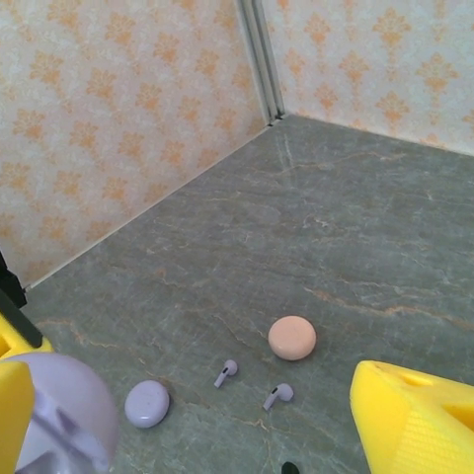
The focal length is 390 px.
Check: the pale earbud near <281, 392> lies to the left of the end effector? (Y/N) N
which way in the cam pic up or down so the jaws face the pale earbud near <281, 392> down
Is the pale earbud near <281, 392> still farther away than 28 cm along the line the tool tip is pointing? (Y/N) N
